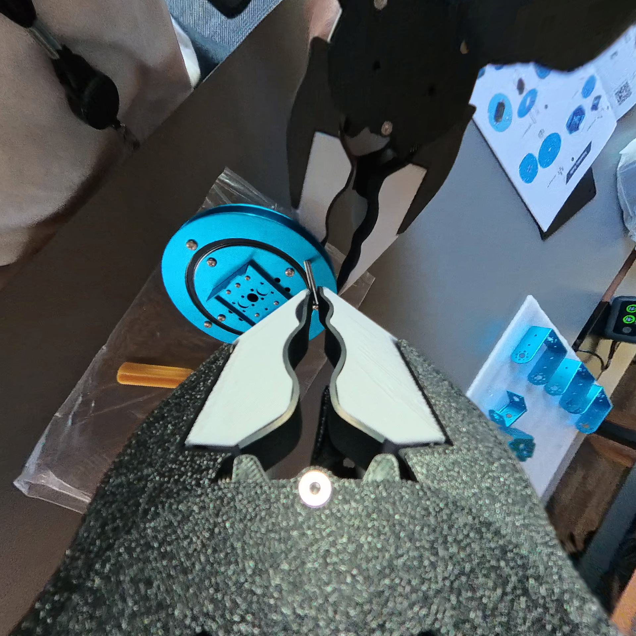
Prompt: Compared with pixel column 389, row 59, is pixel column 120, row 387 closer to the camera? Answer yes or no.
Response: No

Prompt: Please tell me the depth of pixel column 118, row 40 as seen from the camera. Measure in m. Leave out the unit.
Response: 0.163

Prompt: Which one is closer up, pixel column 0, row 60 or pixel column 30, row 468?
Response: pixel column 0, row 60

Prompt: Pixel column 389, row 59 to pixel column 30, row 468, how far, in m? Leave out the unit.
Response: 0.351

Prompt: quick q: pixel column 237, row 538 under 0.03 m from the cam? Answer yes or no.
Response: No

